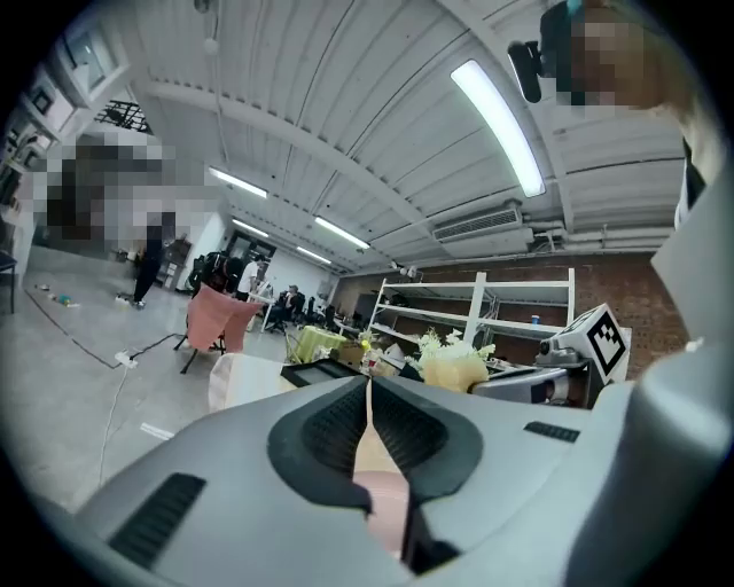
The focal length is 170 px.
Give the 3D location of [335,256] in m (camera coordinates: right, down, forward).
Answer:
(-0.918, -1.059, 5.153)

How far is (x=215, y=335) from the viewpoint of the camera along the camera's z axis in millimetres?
1241

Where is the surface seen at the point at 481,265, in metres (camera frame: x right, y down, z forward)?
(1.891, -0.419, 2.515)

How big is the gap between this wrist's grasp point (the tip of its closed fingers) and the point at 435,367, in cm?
10.0

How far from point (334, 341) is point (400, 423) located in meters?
2.071

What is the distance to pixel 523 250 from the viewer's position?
1881mm

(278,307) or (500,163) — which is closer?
(500,163)

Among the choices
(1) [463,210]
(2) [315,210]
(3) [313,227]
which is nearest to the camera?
(1) [463,210]

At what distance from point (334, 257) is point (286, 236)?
5.194ft

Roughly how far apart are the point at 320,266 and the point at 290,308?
162.2 centimetres

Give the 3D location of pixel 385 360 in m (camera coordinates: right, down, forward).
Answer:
(0.316, 1.089, 2.576)

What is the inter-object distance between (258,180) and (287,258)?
236.7 cm

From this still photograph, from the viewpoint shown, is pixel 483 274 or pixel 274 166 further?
pixel 274 166

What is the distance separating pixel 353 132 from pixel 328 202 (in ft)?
5.312

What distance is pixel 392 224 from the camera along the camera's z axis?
3.108m

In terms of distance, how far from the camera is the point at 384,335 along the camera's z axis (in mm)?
3239

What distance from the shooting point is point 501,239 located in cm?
191.3

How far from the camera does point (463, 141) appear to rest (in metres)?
1.229

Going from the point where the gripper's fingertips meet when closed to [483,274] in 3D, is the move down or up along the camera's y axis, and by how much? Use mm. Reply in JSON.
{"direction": "up", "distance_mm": 249}

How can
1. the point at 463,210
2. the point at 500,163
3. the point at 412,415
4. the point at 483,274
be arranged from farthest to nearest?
the point at 463,210 → the point at 483,274 → the point at 500,163 → the point at 412,415

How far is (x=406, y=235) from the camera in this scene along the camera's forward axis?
10.690 ft

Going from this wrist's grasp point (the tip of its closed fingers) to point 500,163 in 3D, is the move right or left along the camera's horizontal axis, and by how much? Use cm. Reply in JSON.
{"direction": "right", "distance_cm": 135.6}

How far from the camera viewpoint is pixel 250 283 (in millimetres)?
3455

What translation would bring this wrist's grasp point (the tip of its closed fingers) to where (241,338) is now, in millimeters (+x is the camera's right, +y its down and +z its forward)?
(-1289, 442, 1420)

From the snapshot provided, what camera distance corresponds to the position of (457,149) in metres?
1.347

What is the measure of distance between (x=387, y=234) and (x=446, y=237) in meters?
1.244

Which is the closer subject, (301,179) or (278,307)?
(301,179)
